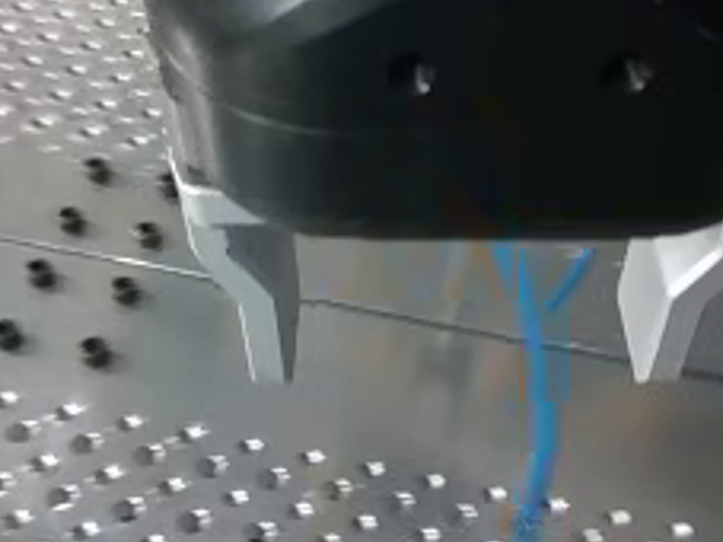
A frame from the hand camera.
### What's the z-distance of the surface at (39, 272) from the camera (m)? Use a full sentence.
From the lens, the surface at (39, 272) is about 0.348 metres away.

### Which is at a greater distance from the camera, the surface at (93, 250) or the surface at (415, 514)? Use a full sentence.
Of the surface at (93, 250) and the surface at (415, 514), the one farther from the camera is the surface at (93, 250).

### Does the surface at (695, 457) fall at a range of less than 0.7 metres from the camera? Yes or no?
yes

### How far away does the surface at (23, 186) sit from the point where this was shot (m)? Use a full sentence.
The z-distance from the camera to the surface at (23, 186) is 0.388 metres.

### i need the depth for the surface at (33, 132)
Give it in m. Use a full sentence.
The distance between the camera and the surface at (33, 132) comes out to 0.413 metres.

